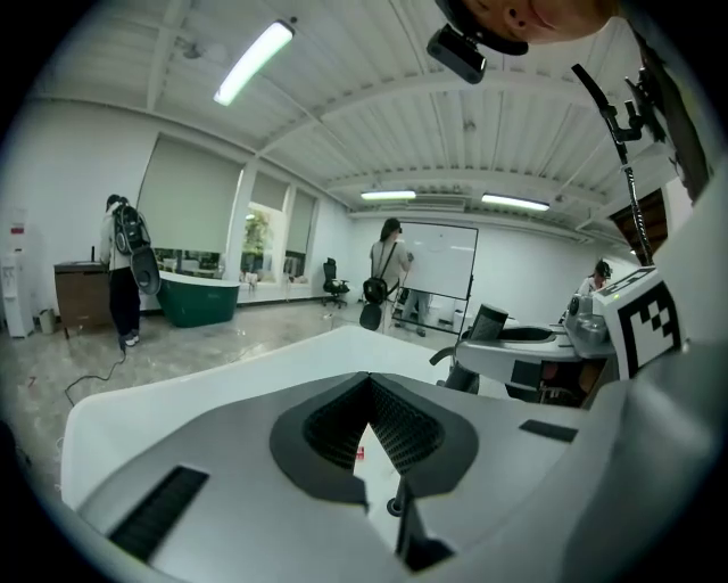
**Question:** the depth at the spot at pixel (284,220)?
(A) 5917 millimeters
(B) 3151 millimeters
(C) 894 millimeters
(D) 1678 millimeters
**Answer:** (B)

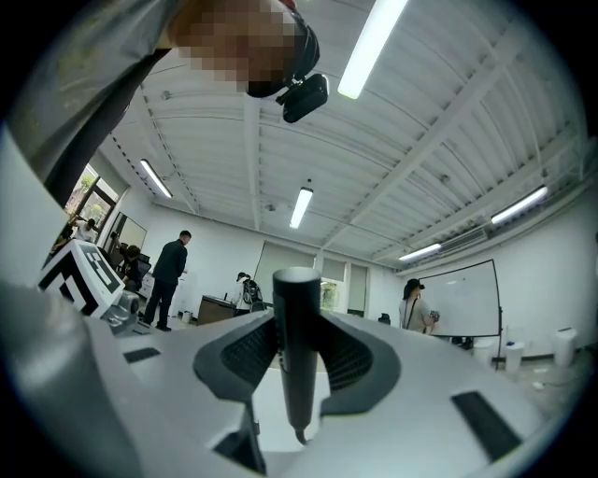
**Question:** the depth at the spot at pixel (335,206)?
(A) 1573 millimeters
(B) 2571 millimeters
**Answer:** (B)

